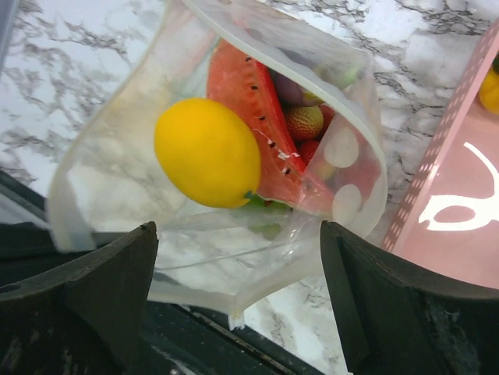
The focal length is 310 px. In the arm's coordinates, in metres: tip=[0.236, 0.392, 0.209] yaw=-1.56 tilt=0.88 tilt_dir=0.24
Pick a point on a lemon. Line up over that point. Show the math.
Lemon: pixel (207, 151)
Going straight down, the gripper lands at: (294, 202)
Error right in the image ≈ -0.030 m
Error up in the image ≈ 0.042 m
Image right, in the arm's axes = (cos(yaw), sin(yaw)) = (cos(-1.56), sin(-1.56)) = (0.011, -1.000)
Image up, in the arm's axes = (-sin(yaw), cos(yaw)) = (1.000, 0.011)
Move = error right * image right + error up * image up = -0.030 * (0.011, -1.000) + 0.042 * (1.000, 0.011) = (0.042, 0.030) m
New position = tip + move = (0.236, 0.392) + (0.042, 0.030) = (0.278, 0.422) m
Distance to move = sqrt(0.042^2 + 0.030^2) = 0.052 m
Lined up before the move (within 0.02 m)? 0.052 >= 0.02, so no
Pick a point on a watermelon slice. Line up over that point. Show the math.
Watermelon slice: pixel (239, 81)
Going straight down, the gripper lands at: (294, 202)
Error right in the image ≈ -0.021 m
Error up in the image ≈ 0.095 m
Image right, in the arm's axes = (cos(yaw), sin(yaw)) = (cos(-1.56), sin(-1.56)) = (0.011, -1.000)
Image up, in the arm's axes = (-sin(yaw), cos(yaw)) = (1.000, 0.011)
Move = error right * image right + error up * image up = -0.021 * (0.011, -1.000) + 0.095 * (1.000, 0.011) = (0.095, 0.022) m
New position = tip + move = (0.236, 0.392) + (0.095, 0.022) = (0.331, 0.414) m
Distance to move = sqrt(0.095^2 + 0.022^2) = 0.098 m
Lined up before the move (within 0.02 m)? 0.098 >= 0.02, so no
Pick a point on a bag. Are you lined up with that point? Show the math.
Bag: pixel (219, 262)
Going straight down, the gripper lands at: (294, 202)
Error right in the image ≈ -0.091 m
Error up in the image ≈ -0.070 m
Image right, in the arm's axes = (cos(yaw), sin(yaw)) = (cos(-1.56), sin(-1.56)) = (0.011, -1.000)
Image up, in the arm's axes = (-sin(yaw), cos(yaw)) = (1.000, 0.011)
Move = error right * image right + error up * image up = -0.091 * (0.011, -1.000) + (-0.070) * (1.000, 0.011) = (-0.071, 0.090) m
New position = tip + move = (0.236, 0.392) + (-0.071, 0.090) = (0.165, 0.482) m
Distance to move = sqrt((-0.071)^2 + 0.090^2) = 0.115 m
Lined up (within 0.02 m)? 0.115 >= 0.02, so no
